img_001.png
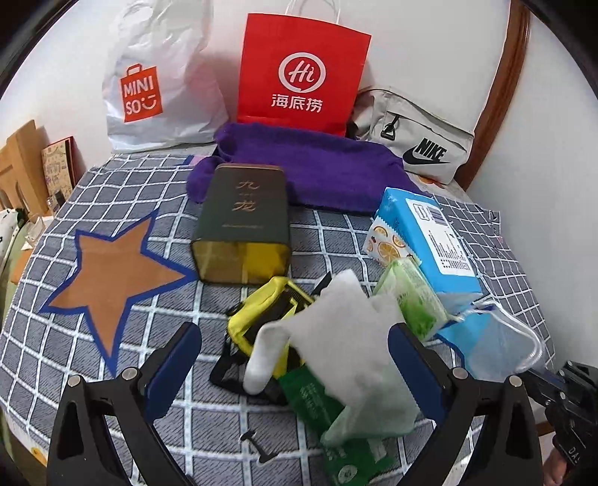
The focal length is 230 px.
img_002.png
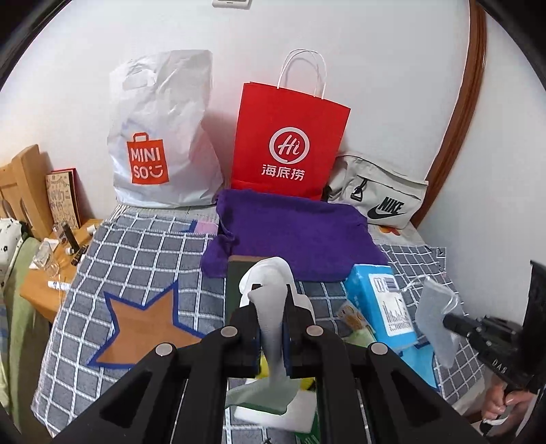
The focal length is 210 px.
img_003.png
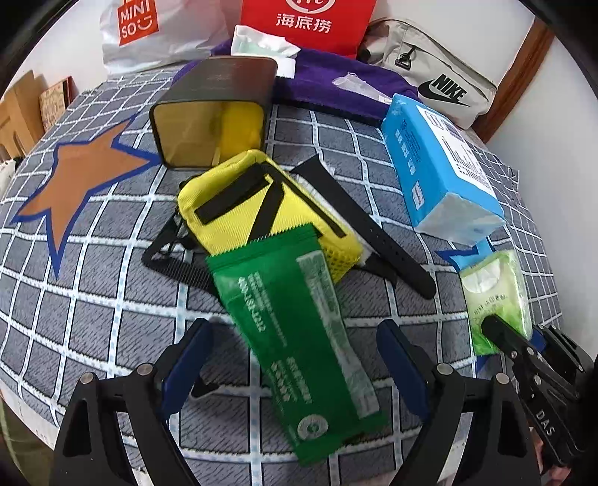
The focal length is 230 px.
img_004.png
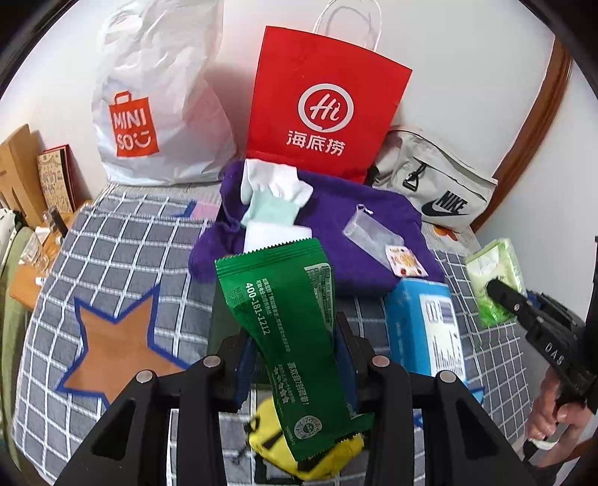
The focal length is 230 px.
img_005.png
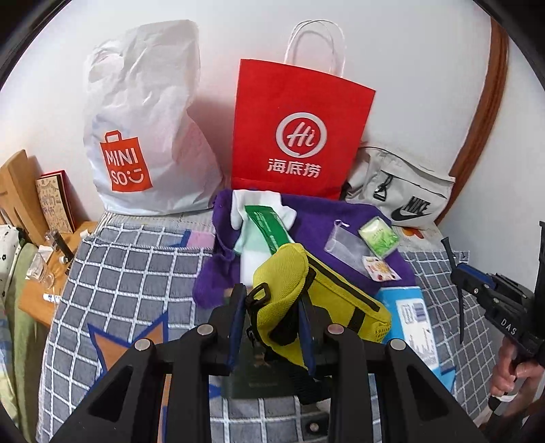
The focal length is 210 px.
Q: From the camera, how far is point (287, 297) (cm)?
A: 10.3 centimeters.
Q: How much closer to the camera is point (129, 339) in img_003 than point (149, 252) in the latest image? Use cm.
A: 20.1 centimeters.
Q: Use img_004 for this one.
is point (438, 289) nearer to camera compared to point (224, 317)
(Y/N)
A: N.
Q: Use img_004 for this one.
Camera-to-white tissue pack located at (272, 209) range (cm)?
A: 30.4 centimeters.
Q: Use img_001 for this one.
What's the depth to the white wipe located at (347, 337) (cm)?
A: 12.5 centimeters.
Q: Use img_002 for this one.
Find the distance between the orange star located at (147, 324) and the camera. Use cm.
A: 24.0 centimeters.
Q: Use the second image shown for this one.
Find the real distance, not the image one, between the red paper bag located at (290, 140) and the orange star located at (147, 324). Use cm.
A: 42.3 centimeters.
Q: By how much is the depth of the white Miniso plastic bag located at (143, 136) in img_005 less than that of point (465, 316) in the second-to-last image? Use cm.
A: 9.2 centimeters.
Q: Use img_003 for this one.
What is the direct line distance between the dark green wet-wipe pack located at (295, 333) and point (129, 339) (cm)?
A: 9.3 centimeters.
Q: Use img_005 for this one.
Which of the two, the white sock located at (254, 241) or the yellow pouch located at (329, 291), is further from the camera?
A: The white sock.
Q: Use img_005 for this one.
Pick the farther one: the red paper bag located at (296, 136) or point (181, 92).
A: The red paper bag located at (296, 136).
